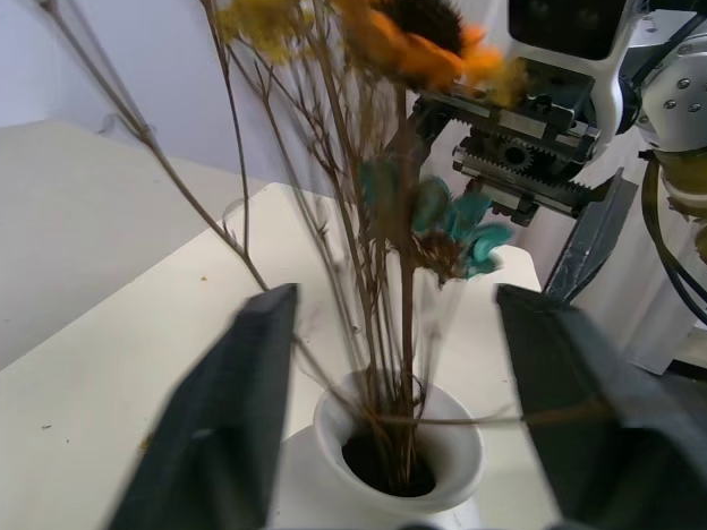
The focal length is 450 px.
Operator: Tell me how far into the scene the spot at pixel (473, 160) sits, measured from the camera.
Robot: 0.193 m
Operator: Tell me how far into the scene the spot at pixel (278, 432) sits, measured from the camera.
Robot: 0.082 m
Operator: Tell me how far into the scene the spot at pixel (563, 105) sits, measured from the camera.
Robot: 0.167 m
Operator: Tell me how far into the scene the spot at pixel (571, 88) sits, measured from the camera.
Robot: 0.166 m
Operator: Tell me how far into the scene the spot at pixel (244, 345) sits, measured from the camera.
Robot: 0.076 m
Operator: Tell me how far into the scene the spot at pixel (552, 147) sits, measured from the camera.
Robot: 0.171 m
